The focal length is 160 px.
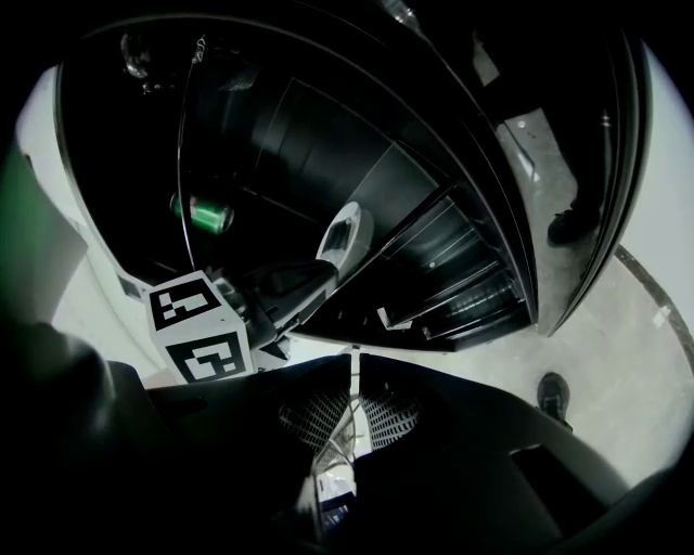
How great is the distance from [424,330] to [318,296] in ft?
1.457

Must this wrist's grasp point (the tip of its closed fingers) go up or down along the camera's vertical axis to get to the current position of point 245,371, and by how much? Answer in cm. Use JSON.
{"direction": "down", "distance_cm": 2.2}

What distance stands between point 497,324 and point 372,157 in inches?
25.13

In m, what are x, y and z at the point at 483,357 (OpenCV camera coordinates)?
(0.473, 0.293, 0.474)

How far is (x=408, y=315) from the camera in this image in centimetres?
36.4

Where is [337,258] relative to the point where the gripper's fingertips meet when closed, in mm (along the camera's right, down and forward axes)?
(-16, -80, 120)

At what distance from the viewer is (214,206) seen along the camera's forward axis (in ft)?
0.726

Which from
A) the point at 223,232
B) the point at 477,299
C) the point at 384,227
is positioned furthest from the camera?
the point at 477,299

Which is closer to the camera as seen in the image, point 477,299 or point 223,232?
point 223,232

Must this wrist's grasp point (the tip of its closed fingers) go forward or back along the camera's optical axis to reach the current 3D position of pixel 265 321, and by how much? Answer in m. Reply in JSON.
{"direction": "forward", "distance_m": 0.021}

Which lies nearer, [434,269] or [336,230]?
[336,230]

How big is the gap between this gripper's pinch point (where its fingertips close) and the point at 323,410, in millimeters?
38

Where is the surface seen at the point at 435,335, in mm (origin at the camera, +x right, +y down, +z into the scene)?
(264, 189, 486)

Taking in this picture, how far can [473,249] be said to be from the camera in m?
0.448

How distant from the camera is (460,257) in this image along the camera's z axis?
483mm

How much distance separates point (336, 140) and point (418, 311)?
39.5cm

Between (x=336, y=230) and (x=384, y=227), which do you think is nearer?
(x=336, y=230)

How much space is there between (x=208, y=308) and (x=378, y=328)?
0.354 meters

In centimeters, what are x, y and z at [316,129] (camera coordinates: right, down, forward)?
(-7.4, -28.9, 25.1)

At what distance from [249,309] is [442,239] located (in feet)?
1.763

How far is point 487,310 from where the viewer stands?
479 mm

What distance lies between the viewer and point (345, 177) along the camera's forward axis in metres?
0.333

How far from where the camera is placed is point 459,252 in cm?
48.5

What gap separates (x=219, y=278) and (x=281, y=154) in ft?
1.020

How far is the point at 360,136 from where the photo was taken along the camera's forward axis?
262mm

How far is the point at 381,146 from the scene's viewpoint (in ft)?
0.918

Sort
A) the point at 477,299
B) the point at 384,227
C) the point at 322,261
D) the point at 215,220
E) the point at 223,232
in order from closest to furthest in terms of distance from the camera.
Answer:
the point at 322,261, the point at 215,220, the point at 223,232, the point at 384,227, the point at 477,299
